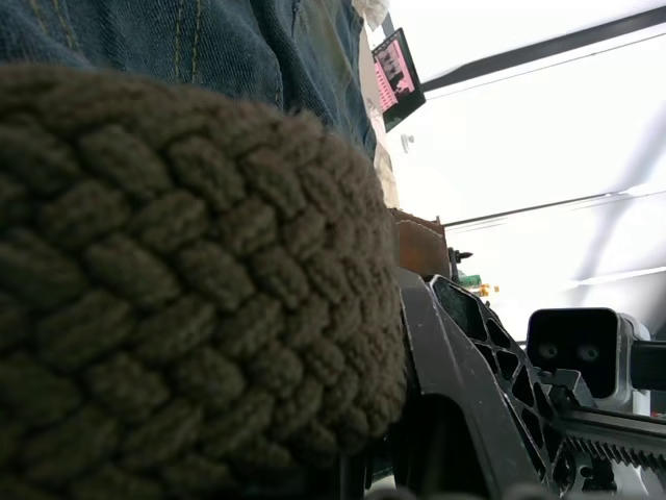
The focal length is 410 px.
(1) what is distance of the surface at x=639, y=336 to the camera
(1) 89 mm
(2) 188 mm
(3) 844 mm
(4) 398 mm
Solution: (2) 188 mm
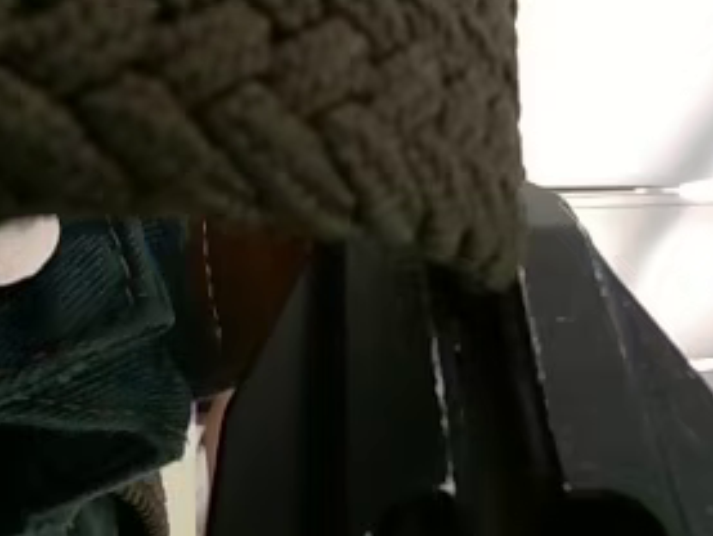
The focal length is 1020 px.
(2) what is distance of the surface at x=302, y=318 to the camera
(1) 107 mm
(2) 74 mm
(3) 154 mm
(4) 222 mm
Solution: (2) 74 mm
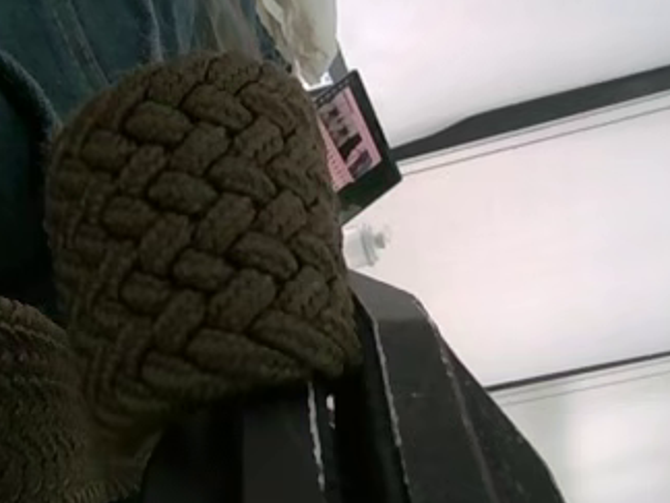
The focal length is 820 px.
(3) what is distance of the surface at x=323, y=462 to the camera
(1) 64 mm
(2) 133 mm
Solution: (1) 64 mm
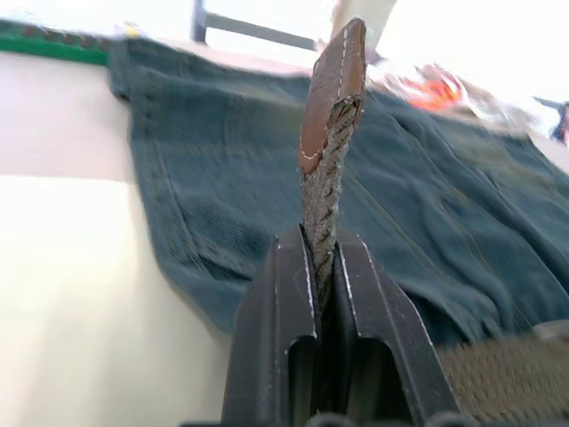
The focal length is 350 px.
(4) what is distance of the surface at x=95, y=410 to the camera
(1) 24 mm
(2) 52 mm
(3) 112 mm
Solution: (3) 112 mm
